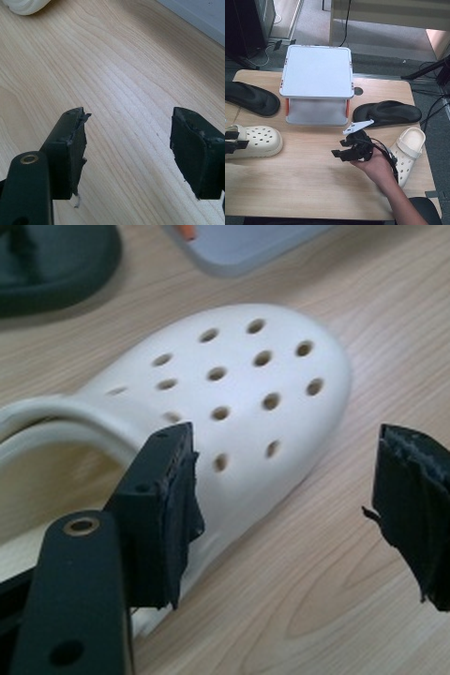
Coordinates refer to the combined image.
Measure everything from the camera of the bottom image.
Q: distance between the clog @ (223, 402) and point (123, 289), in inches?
My estimate is 5.6 in.
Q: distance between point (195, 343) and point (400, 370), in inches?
My estimate is 5.9 in.
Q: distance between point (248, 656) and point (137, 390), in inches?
My estimate is 5.3 in.
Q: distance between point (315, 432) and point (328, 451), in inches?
My estimate is 2.5 in.
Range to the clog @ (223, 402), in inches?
Somewhere near 6.4 in.
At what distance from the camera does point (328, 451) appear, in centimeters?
Depth: 23.4 cm.
